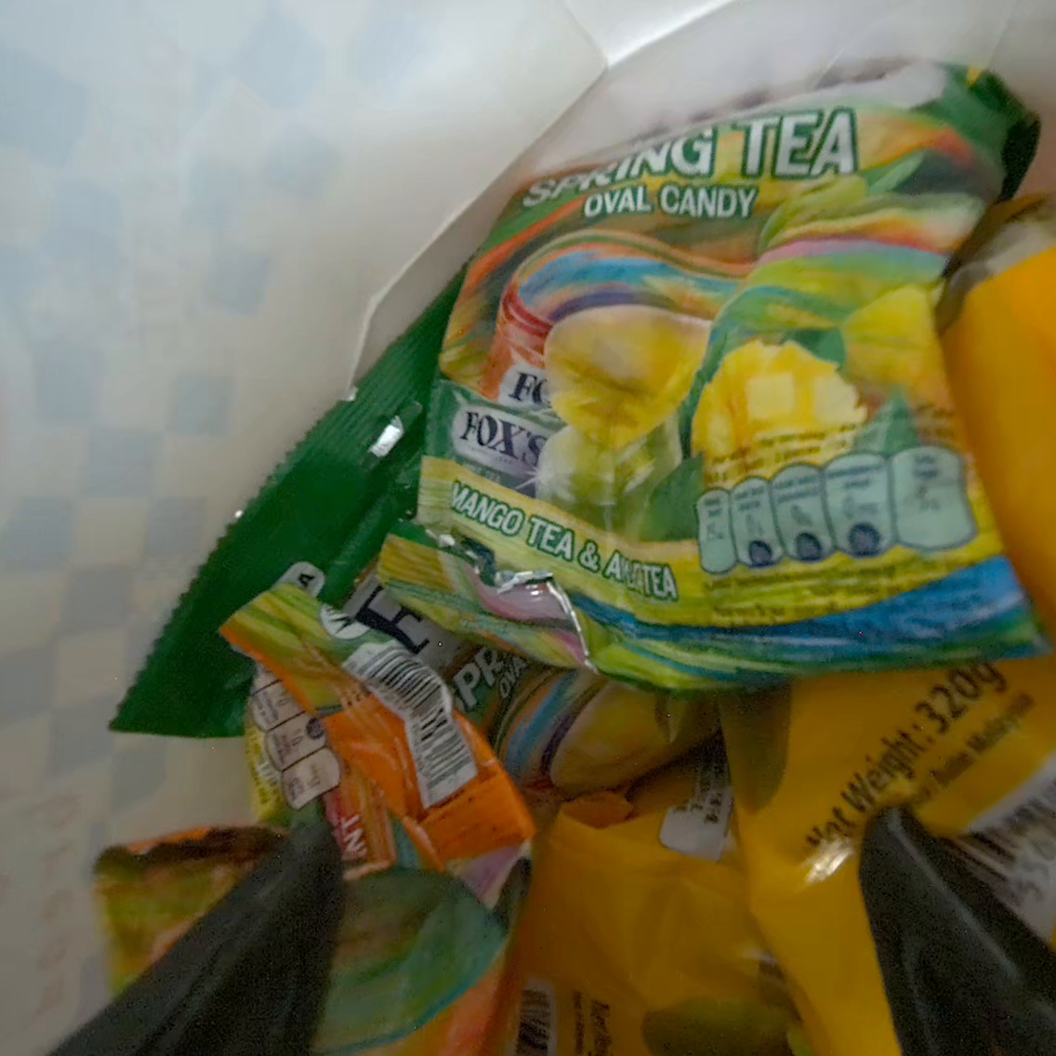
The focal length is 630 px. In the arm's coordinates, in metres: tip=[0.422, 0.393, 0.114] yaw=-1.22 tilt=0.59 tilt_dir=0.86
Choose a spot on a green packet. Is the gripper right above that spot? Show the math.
Green packet: pixel (336, 496)
Going straight down, the gripper lands at: (667, 753)
Offset right in the picture ≈ -0.072 m
Offset up in the picture ≈ 0.053 m
Picture right, in the arm's axes = (cos(yaw), sin(yaw)) = (cos(-1.22), sin(-1.22)) = (0.344, -0.939)
Picture up, in the arm's axes = (-sin(yaw), cos(yaw)) = (0.939, 0.344)
Move = offset right × picture right + offset up × picture up = -0.072 × (0.344, -0.939) + 0.053 × (0.939, 0.344) = (0.025, 0.086) m
Target = tip + move = (0.422, 0.393) + (0.025, 0.086) = (0.447, 0.479) m
Length of the move = √(0.025² + 0.086²) = 0.090 m
Lined up (within 0.02 m)? 0.090 ≥ 0.02, so no
